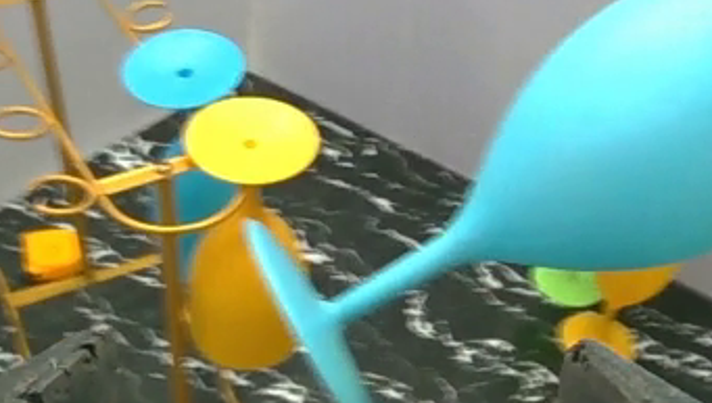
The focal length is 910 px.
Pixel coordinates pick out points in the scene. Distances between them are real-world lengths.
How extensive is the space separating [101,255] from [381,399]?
1.074 ft

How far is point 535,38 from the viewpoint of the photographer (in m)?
0.95

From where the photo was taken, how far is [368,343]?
0.86 m

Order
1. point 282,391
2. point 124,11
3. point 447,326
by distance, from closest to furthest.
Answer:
point 282,391, point 447,326, point 124,11

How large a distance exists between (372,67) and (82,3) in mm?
345

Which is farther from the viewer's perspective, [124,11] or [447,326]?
[124,11]

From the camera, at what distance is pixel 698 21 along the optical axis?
0.25 metres

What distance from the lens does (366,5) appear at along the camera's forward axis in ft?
3.48

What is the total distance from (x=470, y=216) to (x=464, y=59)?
765 millimetres

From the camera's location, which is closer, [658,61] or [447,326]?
[658,61]

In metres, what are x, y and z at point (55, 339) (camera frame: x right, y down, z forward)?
(-0.278, 0.128, 0.825)

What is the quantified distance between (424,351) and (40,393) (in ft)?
2.49

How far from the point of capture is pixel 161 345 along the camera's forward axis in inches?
32.79

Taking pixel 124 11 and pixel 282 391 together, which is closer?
pixel 282 391

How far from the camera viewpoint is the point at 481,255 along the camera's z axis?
0.897ft

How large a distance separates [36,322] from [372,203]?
39.1 cm

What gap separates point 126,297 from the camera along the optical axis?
2.878 ft

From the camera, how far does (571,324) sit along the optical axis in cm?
91.2

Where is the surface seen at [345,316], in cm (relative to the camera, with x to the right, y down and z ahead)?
(-0.3, 3.5, 27.2)

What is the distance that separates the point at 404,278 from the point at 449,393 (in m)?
0.57

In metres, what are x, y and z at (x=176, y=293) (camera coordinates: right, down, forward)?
(-0.113, 0.058, 0.565)

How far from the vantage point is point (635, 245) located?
257 millimetres

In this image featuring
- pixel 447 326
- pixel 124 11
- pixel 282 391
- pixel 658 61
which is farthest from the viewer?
pixel 124 11
